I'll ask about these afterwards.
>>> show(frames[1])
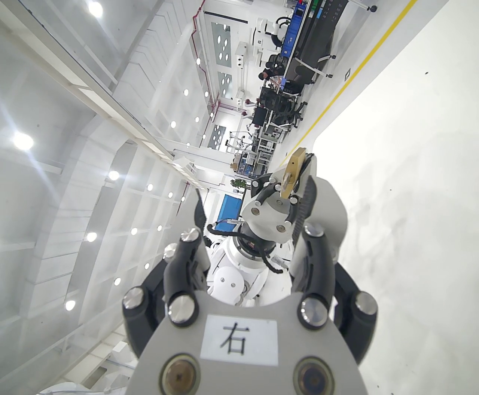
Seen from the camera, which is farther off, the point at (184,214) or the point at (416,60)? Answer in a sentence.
Ranking the point at (184,214) and the point at (416,60) by depth, the farther comes out as the point at (416,60).
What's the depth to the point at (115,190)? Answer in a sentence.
Looking through the camera, the point at (115,190) is about 4.821 metres away.
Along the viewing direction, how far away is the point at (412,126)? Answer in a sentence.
Along the camera's viewing axis, the point at (412,126) is 0.261 metres out.
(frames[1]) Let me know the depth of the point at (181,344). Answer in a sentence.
The point at (181,344) appears at a camera distance of 0.060 metres.
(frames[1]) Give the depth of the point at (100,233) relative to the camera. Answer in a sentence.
As far as I can tell, the point at (100,233) is 4.594 metres from the camera.
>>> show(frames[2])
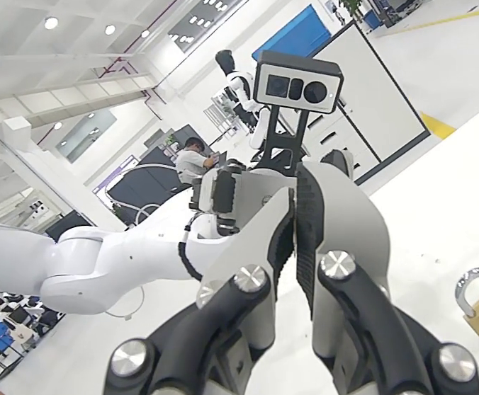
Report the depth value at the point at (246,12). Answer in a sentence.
The camera depth at the point at (246,12) is 6.058 metres.
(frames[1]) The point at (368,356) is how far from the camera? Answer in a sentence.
The estimated depth of the point at (368,356) from the camera is 0.227 metres.
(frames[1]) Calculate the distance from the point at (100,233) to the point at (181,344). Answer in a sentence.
The distance separating the point at (100,233) and the point at (181,344) is roughly 5.898 metres.
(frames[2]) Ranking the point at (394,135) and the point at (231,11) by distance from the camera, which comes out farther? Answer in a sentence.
Between the point at (231,11) and the point at (394,135), the one that lies farther from the camera is the point at (231,11).
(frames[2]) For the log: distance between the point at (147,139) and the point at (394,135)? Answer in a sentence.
The estimated distance from the point at (394,135) to the point at (147,139) is 5.565 metres.
